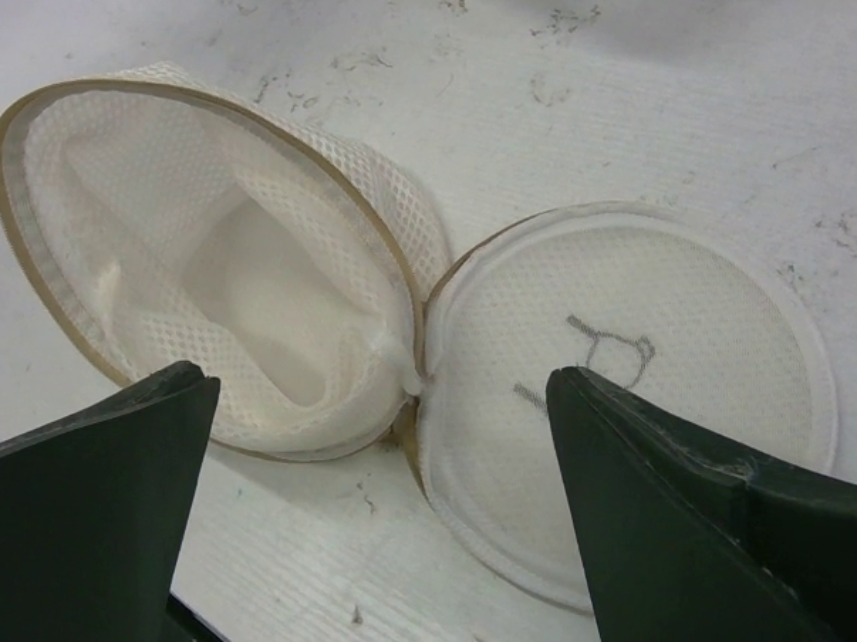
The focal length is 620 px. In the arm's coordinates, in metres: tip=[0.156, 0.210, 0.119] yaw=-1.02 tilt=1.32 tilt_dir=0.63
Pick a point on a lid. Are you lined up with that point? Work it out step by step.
Lid: pixel (606, 290)
Going straight down, the gripper lands at: (471, 460)
Offset right in the picture ~ 0.062 m
Offset up in the picture ~ 0.071 m
Picture right, in the arm's axes = (cos(yaw), sin(yaw)) = (cos(-1.02), sin(-1.02)) = (0.523, -0.852)
Picture up, in the arm's axes = (-sin(yaw), cos(yaw)) = (0.852, 0.523)
Move = offset right * picture right + offset up * picture up = 0.062 * (0.523, -0.852) + 0.071 * (0.852, 0.523) = (0.093, -0.016) m
Target = tip + move = (0.156, 0.210) + (0.093, -0.016) = (0.249, 0.194) m
Length of the move = sqrt(0.093**2 + (-0.016)**2) = 0.094 m
Lined up (within 0.02 m)? 0.094 >= 0.02, so no
